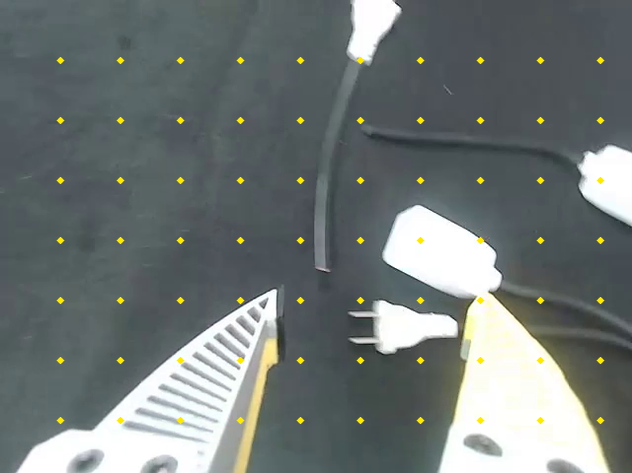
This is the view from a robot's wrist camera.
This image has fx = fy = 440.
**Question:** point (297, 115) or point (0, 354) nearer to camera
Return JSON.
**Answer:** {"result": "point (0, 354)"}

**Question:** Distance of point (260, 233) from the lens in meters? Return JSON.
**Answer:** {"result_m": 0.212}

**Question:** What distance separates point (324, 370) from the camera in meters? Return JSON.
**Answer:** {"result_m": 0.203}

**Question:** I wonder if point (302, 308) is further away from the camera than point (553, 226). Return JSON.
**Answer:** {"result": false}

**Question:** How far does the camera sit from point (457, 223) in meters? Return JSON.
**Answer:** {"result_m": 0.230}

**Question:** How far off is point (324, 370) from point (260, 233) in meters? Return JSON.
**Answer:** {"result_m": 0.069}

